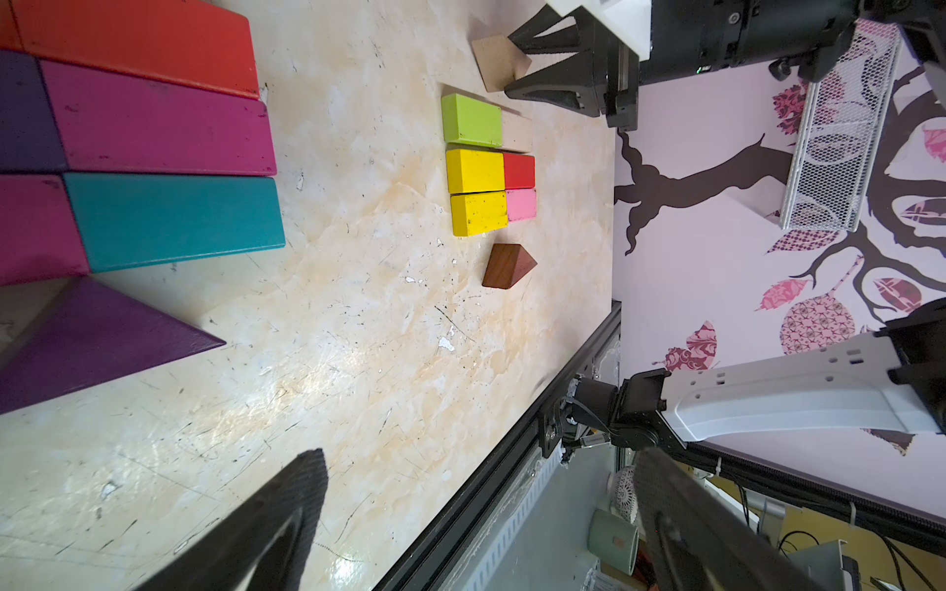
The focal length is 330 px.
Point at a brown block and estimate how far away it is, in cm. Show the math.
Position in the image: (510, 263)
Edges: (505, 289), (517, 244)
Apparent size = sqrt((517 - 505)^2 + (289 - 244)^2) = 47 px
True size ≈ 4.0 cm
Depth = focal length * true size / apparent size = 330 * 4.0 / 47 = 28.1 cm
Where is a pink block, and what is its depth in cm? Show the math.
Position in the image: (133, 124)
Edges: (149, 172), (164, 83)
Apparent size = sqrt((164 - 149)^2 + (172 - 83)^2) = 90 px
True size ≈ 3.0 cm
Depth = focal length * true size / apparent size = 330 * 3.0 / 90 = 11.0 cm
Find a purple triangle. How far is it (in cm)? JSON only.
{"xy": [100, 335], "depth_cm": 9.7}
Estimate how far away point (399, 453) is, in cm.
24.0
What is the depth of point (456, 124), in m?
0.24
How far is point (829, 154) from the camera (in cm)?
51.4
